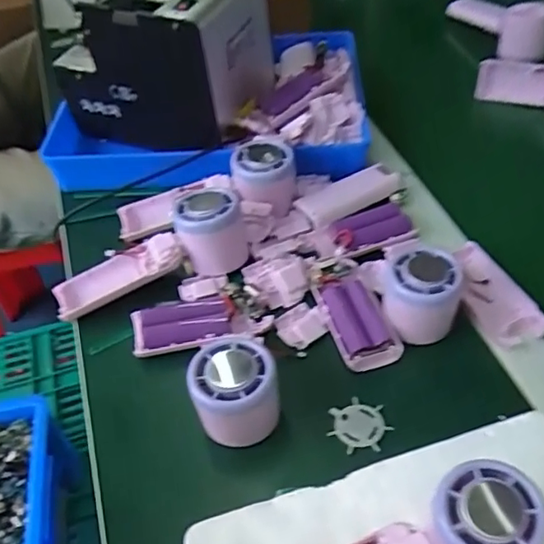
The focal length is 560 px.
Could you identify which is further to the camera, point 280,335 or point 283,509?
point 280,335

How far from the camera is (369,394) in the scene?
0.389m

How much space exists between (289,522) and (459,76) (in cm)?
72.2

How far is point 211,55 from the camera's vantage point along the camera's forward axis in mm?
522

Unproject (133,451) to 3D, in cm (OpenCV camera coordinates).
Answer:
(-10.2, 13.3, 40.9)

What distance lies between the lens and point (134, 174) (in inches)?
21.55

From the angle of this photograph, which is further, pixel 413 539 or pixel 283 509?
pixel 283 509

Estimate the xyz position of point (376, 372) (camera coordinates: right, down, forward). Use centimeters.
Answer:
(7.7, 7.4, 40.4)

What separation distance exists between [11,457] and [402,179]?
51.9 cm

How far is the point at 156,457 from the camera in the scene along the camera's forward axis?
0.408 meters

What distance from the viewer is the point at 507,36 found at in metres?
0.708

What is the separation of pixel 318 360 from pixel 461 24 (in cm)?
55.7

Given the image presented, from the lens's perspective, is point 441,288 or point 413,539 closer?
point 413,539

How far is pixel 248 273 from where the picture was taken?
0.480 m

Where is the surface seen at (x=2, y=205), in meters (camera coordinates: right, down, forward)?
(-0.376, -0.089, 0.830)

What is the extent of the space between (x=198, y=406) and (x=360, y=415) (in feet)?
0.370

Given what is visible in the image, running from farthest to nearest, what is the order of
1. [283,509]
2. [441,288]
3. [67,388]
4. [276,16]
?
[67,388], [276,16], [441,288], [283,509]

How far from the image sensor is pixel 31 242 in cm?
86.4

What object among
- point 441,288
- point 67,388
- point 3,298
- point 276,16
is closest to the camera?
point 441,288

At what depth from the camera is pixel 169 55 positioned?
52.9 centimetres

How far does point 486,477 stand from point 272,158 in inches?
12.94

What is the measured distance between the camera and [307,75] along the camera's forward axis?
59.0cm

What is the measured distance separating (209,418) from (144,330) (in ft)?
0.350
